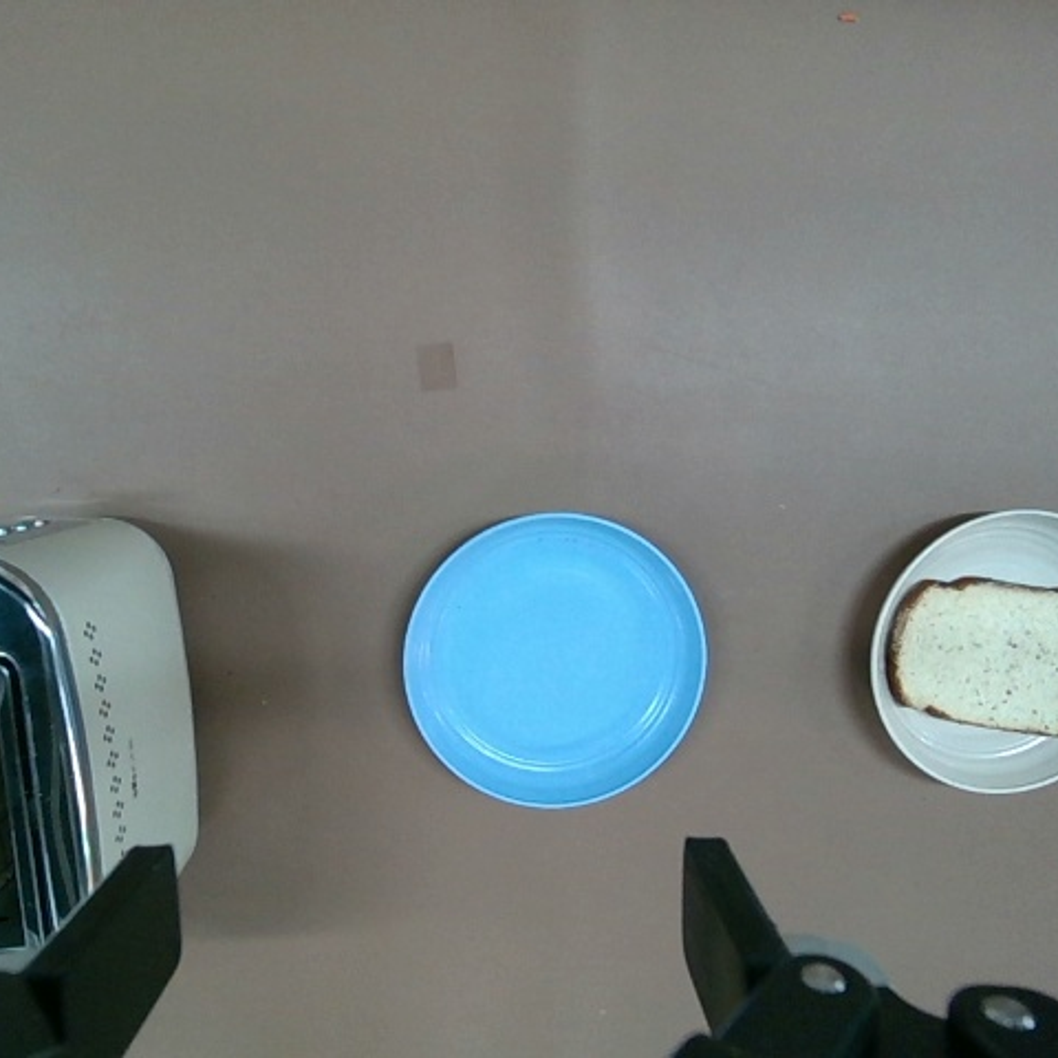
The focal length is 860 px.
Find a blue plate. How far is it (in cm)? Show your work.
Pixel: (554, 662)
Opposite edges: (404, 661), (708, 661)
Apparent span = 708 - 404 = 304 px
Real span ~ 20.0 cm
Depth = focal length * real span / apparent span = 860 * 20.0 / 304 = 56.6 cm
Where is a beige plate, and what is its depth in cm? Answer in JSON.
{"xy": [1010, 759], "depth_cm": 59.3}
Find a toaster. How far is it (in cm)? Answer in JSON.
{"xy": [89, 684], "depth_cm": 40.3}
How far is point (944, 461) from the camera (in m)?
0.58
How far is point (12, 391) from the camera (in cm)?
53.5
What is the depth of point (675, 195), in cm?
54.5
